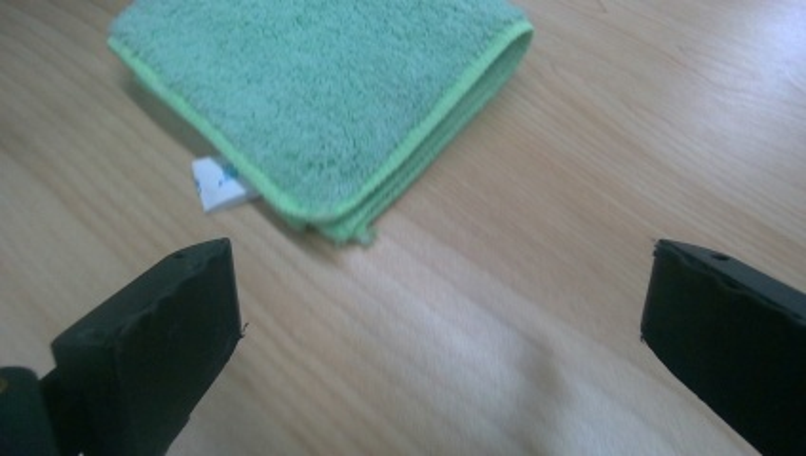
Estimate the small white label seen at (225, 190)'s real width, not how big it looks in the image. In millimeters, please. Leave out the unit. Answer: 16
